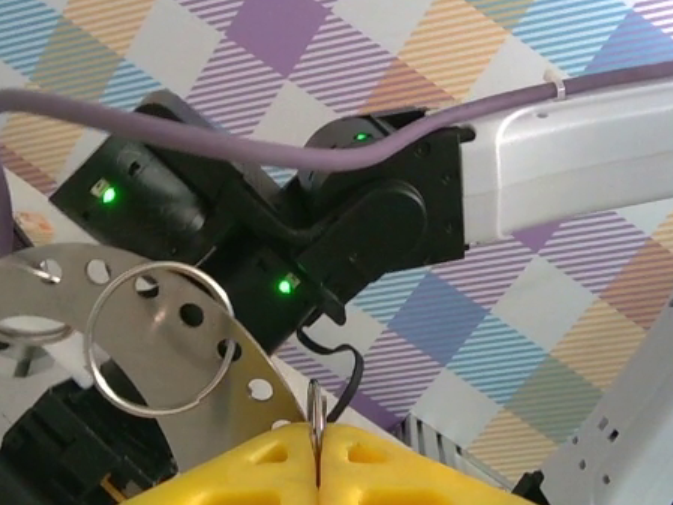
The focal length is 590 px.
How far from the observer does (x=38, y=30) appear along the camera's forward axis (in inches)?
26.54

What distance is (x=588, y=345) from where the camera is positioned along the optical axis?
714mm

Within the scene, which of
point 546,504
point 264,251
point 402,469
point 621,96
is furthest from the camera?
point 546,504

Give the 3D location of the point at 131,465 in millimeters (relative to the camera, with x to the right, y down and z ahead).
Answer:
(-82, 85, 233)

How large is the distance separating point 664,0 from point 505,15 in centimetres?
16.1

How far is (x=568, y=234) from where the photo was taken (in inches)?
26.88

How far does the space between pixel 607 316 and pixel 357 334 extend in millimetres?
295

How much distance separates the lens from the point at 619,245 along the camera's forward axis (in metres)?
0.683

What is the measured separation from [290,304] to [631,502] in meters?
0.269

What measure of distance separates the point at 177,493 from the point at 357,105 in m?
0.631

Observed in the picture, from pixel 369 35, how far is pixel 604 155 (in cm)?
44.6

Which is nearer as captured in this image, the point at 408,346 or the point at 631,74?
the point at 631,74

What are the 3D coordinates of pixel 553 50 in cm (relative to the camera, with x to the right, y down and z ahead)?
(23.5, -21.9, 63.7)

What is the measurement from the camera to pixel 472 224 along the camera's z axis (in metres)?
0.254

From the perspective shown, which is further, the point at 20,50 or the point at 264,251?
the point at 20,50

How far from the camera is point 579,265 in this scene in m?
0.692

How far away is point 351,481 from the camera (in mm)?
73

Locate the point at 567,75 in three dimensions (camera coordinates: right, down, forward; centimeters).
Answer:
(25.1, -19.3, 64.3)

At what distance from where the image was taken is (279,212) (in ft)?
0.759

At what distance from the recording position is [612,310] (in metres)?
0.702

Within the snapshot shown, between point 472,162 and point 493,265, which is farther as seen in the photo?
point 493,265

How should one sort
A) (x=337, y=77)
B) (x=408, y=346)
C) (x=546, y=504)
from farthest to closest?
1. (x=408, y=346)
2. (x=337, y=77)
3. (x=546, y=504)

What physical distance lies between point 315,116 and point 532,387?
0.419 m
